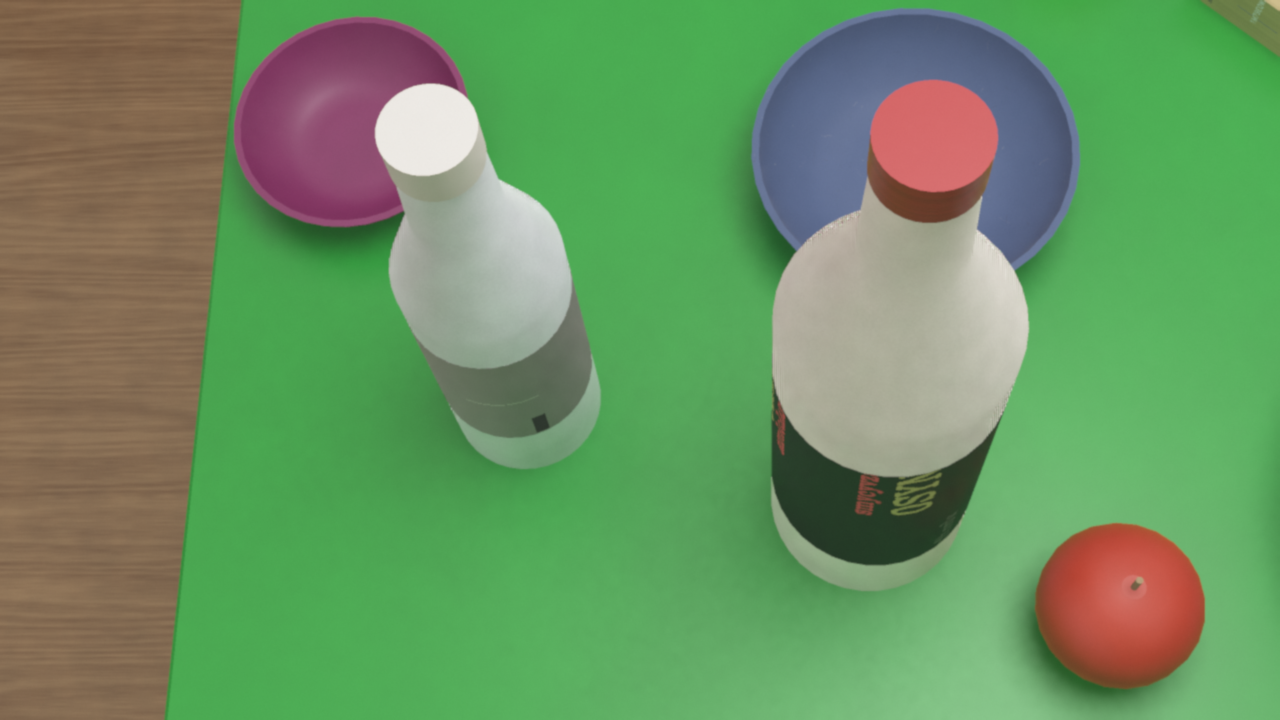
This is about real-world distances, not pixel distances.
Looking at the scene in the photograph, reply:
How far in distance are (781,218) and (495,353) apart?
0.565 ft

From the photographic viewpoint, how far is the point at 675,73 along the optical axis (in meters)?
0.77

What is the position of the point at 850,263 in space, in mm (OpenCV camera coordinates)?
(58, -26, 476)

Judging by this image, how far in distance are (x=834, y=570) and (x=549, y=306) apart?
6.43 inches

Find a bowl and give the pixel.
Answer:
[332,117]

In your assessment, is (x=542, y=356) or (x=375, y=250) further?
(x=375, y=250)

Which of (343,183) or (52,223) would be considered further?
(52,223)

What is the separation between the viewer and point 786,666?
0.67 metres

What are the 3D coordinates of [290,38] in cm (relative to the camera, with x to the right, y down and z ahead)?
(-15.2, -14.0, 75.9)

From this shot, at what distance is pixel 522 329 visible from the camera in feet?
1.91

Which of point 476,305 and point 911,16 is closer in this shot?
point 476,305

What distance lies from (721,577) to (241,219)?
263 millimetres

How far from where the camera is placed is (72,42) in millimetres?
1833

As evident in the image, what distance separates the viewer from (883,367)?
0.49 metres

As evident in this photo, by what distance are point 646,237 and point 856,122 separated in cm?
10.4

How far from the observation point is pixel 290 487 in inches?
28.04

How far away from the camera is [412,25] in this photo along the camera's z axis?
78.8cm

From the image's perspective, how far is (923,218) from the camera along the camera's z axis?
0.42m
